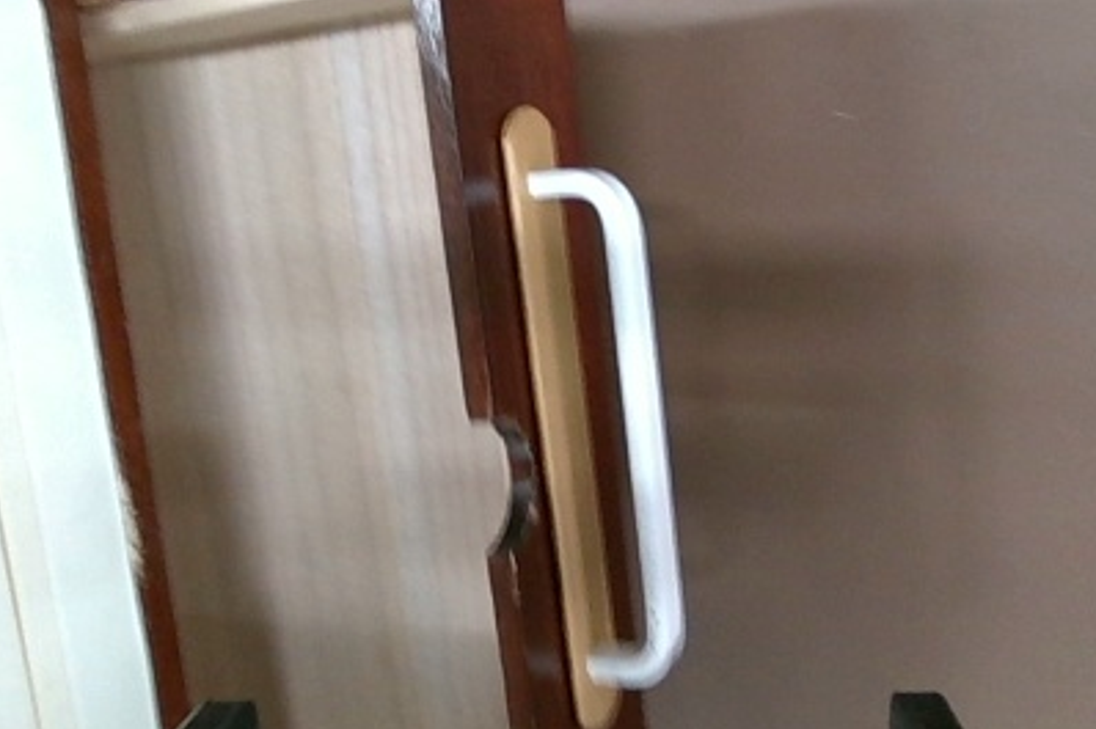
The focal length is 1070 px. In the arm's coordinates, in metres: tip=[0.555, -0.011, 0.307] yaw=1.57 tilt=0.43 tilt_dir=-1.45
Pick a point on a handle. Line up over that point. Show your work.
Handle: pixel (618, 664)
Where the gripper would land: (920, 302)
Error right in the image ~ -0.066 m
Error up in the image ~ -0.096 m
Image right, in the arm's axes = (cos(yaw), sin(yaw)) = (cos(1.57), sin(1.57)) = (0.001, 1.000)
Image up, in the arm's axes = (-sin(yaw), cos(yaw)) = (-1.000, 0.001)
Move = error right * image right + error up * image up = -0.066 * (0.001, 1.000) + (-0.096) * (-1.000, 0.001) = (0.096, -0.066) m
Goal = tip + move = (0.555, -0.011) + (0.096, -0.066) = (0.651, -0.077) m
Length of the move = sqrt(0.096**2 + (-0.066)**2) = 0.116 m
Already lined up (within 0.02 m)? 0.116 >= 0.02, so no
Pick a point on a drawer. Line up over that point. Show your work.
Drawer: pixel (373, 345)
Where the gripper would land: (920, 302)
Error right in the image ~ -0.180 m
Error up in the image ~ -0.008 m
Image right, in the arm's axes = (cos(yaw), sin(yaw)) = (cos(1.57), sin(1.57)) = (0.001, 1.000)
Image up, in the arm's axes = (-sin(yaw), cos(yaw)) = (-1.000, 0.001)
Move = error right * image right + error up * image up = -0.180 * (0.001, 1.000) + (-0.008) * (-1.000, 0.001) = (0.008, -0.180) m
Goal = tip + move = (0.555, -0.011) + (0.008, -0.180) = (0.563, -0.191) m
Length of the move = sqrt(0.008**2 + (-0.180)**2) = 0.180 m
Already lined up (within 0.02 m)? 0.180 >= 0.02, so no
